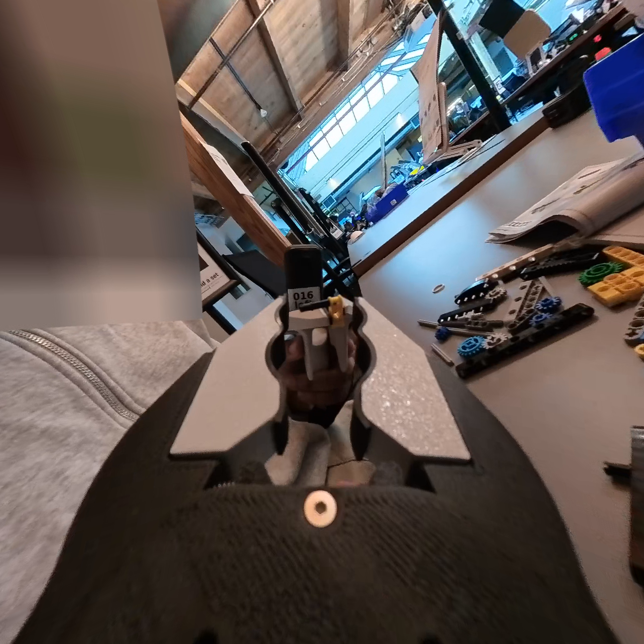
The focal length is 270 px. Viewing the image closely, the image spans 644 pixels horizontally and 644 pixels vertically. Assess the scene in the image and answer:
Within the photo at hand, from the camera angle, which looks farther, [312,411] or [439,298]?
[439,298]

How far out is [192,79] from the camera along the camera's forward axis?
3.078m

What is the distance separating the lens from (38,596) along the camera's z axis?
111mm

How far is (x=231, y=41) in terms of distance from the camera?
3106 mm

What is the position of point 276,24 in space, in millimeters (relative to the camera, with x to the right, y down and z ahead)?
(-566, -3697, 3363)

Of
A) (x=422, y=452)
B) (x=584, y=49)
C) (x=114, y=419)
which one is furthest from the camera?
(x=584, y=49)

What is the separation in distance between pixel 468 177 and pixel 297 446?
0.830 meters

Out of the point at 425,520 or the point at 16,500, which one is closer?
the point at 425,520

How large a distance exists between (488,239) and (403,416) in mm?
392

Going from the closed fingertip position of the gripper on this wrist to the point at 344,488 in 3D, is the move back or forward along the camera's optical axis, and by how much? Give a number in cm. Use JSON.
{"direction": "back", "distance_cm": 9.9}

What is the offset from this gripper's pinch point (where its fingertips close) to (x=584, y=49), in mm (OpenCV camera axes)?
(1667, -1719, 1566)

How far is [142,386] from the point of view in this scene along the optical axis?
0.707 ft

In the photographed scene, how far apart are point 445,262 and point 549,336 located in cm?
27.2

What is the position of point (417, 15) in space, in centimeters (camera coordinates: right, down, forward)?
(162.1, -519.8, 458.9)

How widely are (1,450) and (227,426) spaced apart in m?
0.154

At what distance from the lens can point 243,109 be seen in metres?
4.209

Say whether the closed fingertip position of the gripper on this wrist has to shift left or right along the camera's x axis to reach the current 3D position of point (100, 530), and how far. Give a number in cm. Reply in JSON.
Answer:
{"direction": "left", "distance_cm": 4.1}

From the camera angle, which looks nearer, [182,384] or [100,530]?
[100,530]

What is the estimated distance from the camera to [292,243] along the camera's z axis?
2.216m

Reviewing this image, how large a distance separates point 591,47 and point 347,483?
2907mm

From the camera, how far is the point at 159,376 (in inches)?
9.15

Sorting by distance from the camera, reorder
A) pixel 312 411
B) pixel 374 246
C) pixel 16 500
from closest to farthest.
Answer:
pixel 16 500 → pixel 312 411 → pixel 374 246

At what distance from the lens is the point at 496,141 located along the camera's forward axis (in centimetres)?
96.9

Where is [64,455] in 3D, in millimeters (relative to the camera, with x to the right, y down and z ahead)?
(-141, 73, 148)

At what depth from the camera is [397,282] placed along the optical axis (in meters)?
0.509

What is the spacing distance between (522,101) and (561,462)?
3.397 meters

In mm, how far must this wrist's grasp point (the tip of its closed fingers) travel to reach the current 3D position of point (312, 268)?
172
